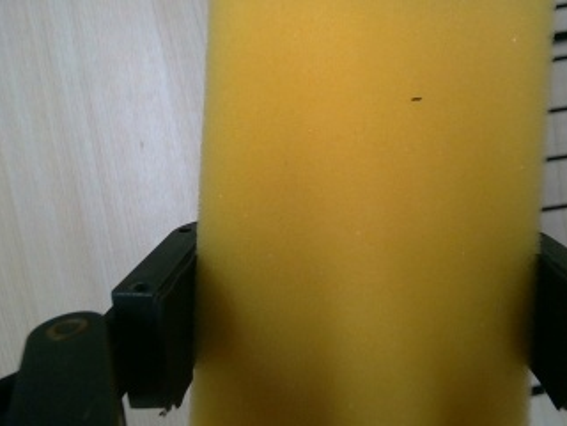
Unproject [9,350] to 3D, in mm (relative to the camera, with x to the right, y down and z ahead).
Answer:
(-129, 65, 193)

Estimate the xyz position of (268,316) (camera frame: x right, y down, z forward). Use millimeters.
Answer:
(-2, 18, 67)

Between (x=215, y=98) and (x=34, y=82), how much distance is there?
15.6cm

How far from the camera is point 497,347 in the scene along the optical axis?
64 mm

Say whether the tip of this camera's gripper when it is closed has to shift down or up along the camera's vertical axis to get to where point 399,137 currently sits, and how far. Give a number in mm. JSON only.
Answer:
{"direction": "up", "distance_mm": 19}

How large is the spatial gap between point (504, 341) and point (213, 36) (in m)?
0.077

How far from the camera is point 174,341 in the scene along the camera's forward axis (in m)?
0.070

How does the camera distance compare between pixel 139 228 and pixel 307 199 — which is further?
pixel 139 228

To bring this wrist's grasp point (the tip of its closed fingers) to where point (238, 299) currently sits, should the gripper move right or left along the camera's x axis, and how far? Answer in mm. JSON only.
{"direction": "left", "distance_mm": 26}

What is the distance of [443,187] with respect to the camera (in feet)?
0.201

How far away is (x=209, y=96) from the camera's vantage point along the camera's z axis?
2.93 inches

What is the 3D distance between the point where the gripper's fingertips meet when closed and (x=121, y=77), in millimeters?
134

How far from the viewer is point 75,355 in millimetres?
58

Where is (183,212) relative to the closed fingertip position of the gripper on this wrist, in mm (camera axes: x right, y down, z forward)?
(-64, -7, 71)

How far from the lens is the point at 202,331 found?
0.077 meters

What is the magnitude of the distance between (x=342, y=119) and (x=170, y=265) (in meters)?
0.041

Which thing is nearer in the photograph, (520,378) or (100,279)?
(520,378)

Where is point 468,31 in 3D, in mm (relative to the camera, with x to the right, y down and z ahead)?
(30, -29, 60)

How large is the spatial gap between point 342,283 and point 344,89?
0.032 meters

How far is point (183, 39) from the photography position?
0.583ft

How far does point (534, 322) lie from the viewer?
71 millimetres

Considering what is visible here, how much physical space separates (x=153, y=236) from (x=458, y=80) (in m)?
0.156

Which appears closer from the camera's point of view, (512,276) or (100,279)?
(512,276)

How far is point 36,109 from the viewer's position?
0.609ft
